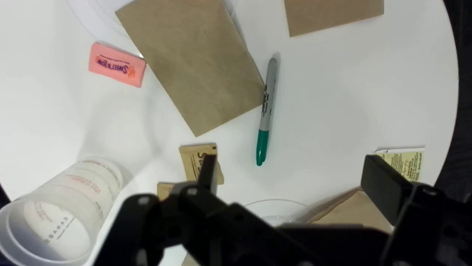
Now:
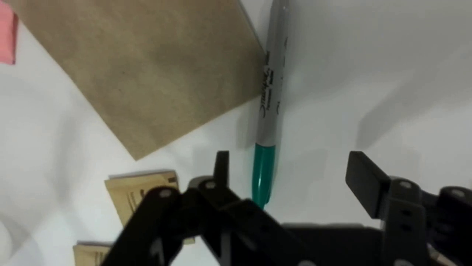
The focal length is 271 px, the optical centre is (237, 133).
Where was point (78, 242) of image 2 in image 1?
[159, 182]
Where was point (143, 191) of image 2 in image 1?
[199, 153]
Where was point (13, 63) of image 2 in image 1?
[139, 87]
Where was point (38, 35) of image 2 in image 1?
[156, 75]
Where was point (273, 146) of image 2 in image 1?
[267, 131]
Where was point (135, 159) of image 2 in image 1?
[196, 136]
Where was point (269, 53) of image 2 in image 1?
[266, 85]
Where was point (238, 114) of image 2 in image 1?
[250, 114]
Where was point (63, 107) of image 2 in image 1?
[161, 109]
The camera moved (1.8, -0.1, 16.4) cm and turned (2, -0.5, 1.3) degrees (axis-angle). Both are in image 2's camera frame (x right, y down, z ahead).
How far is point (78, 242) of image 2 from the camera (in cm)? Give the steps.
Same point in image 1: (159, 182)
Lens distortion: small
With the camera's turn undone = (159, 182) rotated by (-2, 0.5, -1.3) degrees = (162, 193)
Disparity in x = 162 − 78 = 84 px
Pixels from centre = 162 − 237 = -75 px
Depth = (focal length × move right − pixels from centre × move ahead) ÷ disparity = (271 × 1.8 − (-75) × 16.4) ÷ 84 = (487.8 − (-1230)) ÷ 84 = 1717.8 ÷ 84 = 20.4 cm
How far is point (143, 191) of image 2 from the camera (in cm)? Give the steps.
Same point in image 1: (199, 153)
Lens distortion: small
With the camera's turn undone = (199, 153) rotated by (-2, 0.5, -1.3) degrees = (202, 163)
Disparity in x = 202 − 143 = 59 px
Pixels from centre = 202 − 237 = -35 px
Depth = (focal length × move right − pixels from centre × move ahead) ÷ disparity = (271 × 1.8 − (-35) × 16.4) ÷ 59 = (487.8 − (-574)) ÷ 59 = 1061.8 ÷ 59 = 18.0 cm
